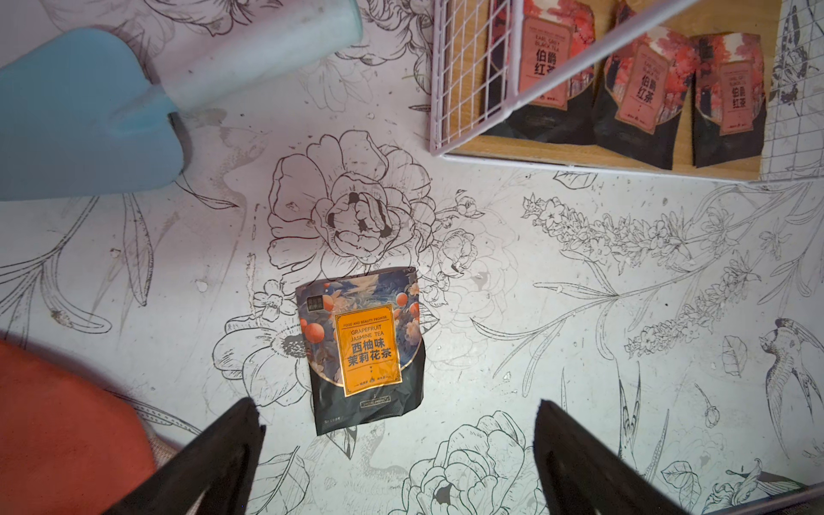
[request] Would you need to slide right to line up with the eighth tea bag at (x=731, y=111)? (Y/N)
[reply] Y.
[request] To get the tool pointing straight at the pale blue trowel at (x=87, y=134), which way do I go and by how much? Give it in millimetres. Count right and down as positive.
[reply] [-155, -72]
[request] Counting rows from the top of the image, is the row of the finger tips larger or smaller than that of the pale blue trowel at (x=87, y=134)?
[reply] Larger.
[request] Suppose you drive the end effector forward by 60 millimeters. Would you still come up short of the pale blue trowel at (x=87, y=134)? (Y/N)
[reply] Y.
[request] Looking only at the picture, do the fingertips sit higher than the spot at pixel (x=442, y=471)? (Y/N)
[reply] Y.
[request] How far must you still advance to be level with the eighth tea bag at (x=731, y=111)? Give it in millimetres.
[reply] 183
